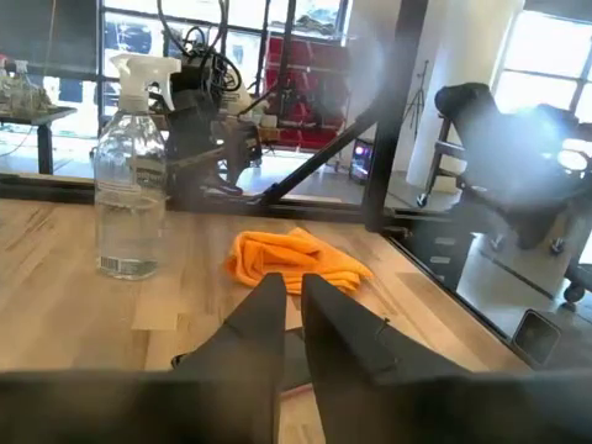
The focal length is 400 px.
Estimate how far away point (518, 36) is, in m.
3.306
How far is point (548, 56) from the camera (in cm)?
333.9
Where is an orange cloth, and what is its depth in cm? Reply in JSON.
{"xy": [294, 254], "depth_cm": 52.9}
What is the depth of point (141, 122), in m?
0.447
